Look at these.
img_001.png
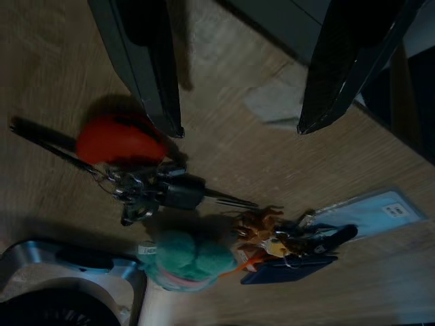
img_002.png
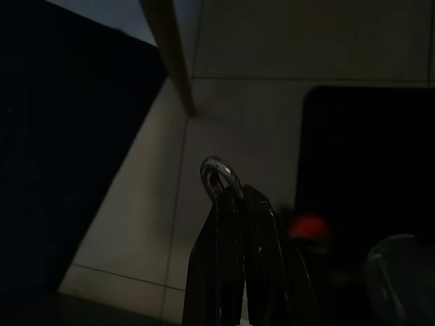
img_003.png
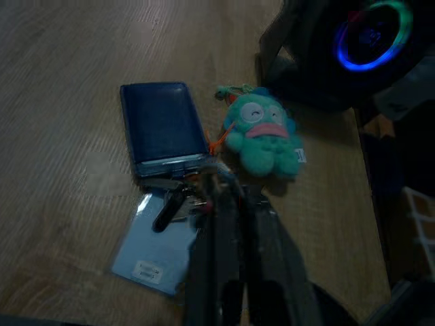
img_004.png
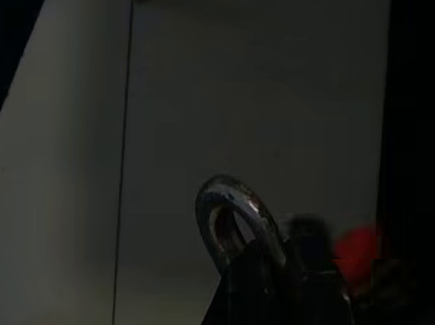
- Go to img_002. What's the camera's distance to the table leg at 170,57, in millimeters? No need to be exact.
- around 466 mm
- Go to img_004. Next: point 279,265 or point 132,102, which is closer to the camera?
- point 279,265
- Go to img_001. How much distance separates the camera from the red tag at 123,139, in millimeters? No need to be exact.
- around 141 mm
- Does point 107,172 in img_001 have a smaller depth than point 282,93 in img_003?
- yep
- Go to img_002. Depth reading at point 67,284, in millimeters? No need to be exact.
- around 741 mm
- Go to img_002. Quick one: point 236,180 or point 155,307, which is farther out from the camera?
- point 155,307
